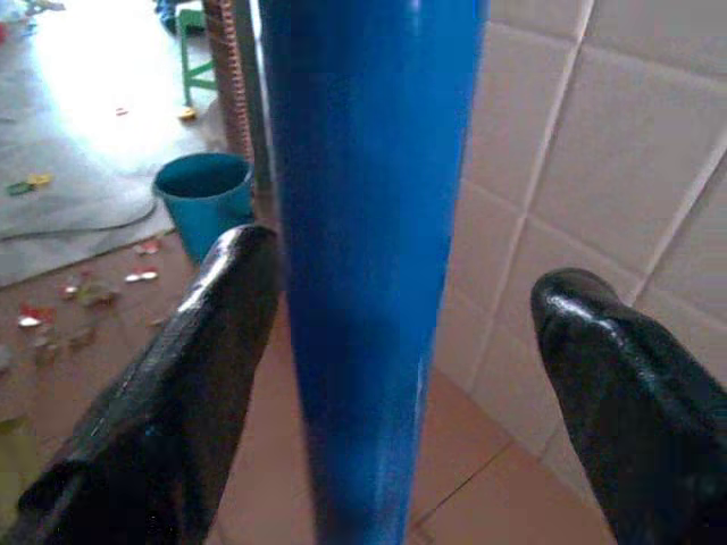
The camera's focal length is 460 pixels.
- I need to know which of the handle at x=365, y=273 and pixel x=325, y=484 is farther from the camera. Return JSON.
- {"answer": "pixel x=325, y=484"}
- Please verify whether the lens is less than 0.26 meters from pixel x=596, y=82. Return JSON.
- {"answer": false}
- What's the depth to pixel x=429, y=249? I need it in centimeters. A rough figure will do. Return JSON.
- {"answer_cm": 7}
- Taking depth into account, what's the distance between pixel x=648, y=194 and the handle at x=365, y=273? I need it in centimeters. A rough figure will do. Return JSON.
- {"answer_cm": 60}
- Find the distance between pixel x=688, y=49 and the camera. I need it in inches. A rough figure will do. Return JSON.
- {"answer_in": 19}
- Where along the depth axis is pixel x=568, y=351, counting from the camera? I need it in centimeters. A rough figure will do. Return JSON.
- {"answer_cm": 9}
